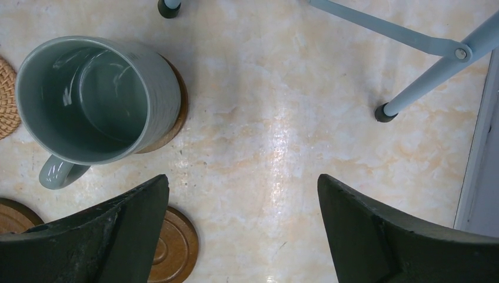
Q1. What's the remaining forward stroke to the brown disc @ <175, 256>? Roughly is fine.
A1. 1 centimeter

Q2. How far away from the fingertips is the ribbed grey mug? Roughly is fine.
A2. 19 centimeters

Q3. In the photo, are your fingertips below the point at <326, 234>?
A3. no

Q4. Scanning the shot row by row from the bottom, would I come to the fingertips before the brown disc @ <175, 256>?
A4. no

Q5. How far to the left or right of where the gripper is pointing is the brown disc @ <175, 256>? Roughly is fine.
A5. 8 centimeters to the left

